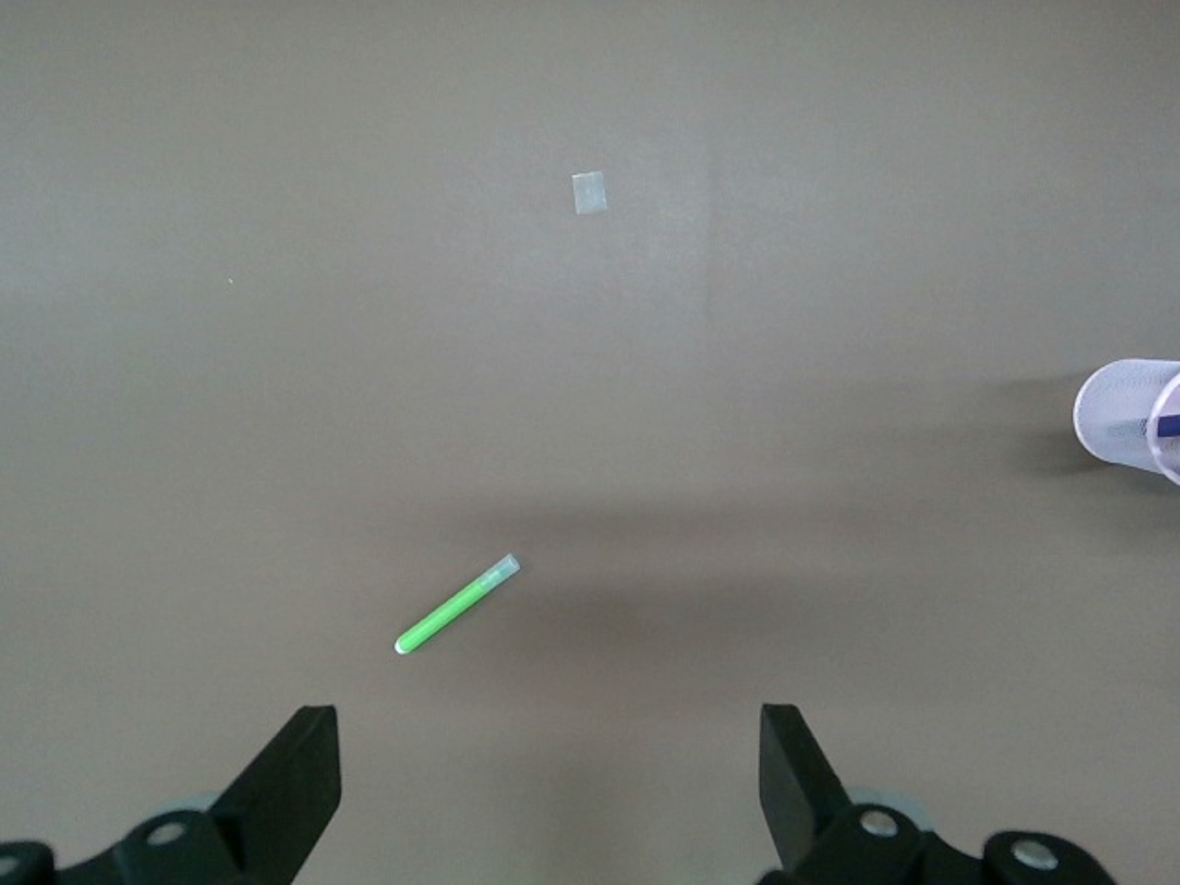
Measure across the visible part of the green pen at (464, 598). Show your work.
Real span: about 13.8 cm
Endpoints: (395, 651), (517, 559)
Span in the image = sqrt((517 - 395)^2 + (651 - 559)^2) = 153 px
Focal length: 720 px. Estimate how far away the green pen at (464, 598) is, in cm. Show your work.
Depth = focal length * real span / span in the image = 720 * 13.8 / 153 = 64.9 cm
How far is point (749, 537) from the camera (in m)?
0.590
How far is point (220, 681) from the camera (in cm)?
64.8
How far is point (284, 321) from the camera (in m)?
0.588
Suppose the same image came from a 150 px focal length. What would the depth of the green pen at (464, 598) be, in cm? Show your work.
Depth = focal length * real span / span in the image = 150 * 13.8 / 153 = 13.5 cm
